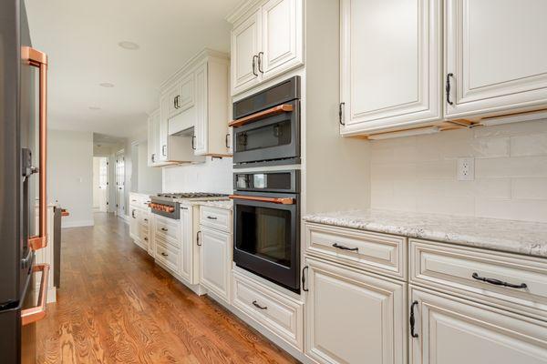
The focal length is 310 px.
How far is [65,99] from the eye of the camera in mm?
4832

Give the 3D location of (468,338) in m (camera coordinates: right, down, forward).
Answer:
(0.69, 0.56, 1.11)

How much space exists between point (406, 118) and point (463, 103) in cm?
26

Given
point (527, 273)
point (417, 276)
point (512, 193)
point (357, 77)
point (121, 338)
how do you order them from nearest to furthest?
point (527, 273)
point (417, 276)
point (512, 193)
point (357, 77)
point (121, 338)

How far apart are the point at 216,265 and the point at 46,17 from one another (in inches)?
93.8

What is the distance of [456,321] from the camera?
1.15 meters

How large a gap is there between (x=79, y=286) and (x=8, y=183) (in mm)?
2923

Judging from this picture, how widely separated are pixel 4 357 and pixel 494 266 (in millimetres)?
1510

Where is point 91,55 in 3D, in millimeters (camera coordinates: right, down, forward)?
(-1840, -1277, 3172)

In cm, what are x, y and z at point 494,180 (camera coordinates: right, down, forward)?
(111, -1, 157)

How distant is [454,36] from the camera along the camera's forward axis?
1405mm

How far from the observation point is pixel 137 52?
3.11m

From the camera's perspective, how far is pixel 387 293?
138 centimetres

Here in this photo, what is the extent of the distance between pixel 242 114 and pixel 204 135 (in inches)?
40.3

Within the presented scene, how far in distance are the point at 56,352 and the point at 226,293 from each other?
3.75 feet

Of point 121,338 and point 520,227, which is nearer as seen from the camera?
point 520,227

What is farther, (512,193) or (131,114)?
(131,114)

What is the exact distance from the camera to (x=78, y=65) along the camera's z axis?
11.2 ft

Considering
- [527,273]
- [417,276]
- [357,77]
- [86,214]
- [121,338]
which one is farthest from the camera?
[86,214]

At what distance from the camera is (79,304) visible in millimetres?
2789

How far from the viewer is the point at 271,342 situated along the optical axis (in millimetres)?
2100

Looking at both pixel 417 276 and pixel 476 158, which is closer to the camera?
pixel 417 276

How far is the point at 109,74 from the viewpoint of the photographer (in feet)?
12.2
